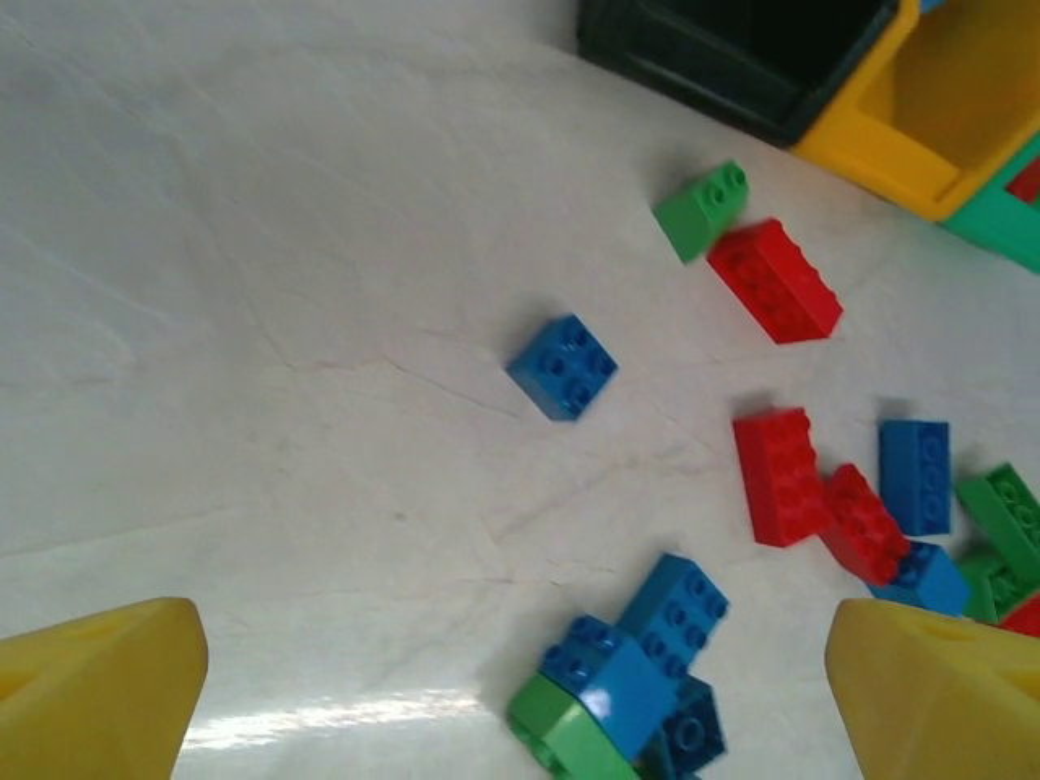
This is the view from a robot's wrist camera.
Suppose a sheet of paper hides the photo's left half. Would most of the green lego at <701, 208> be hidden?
no
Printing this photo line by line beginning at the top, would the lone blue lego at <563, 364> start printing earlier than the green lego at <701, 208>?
no
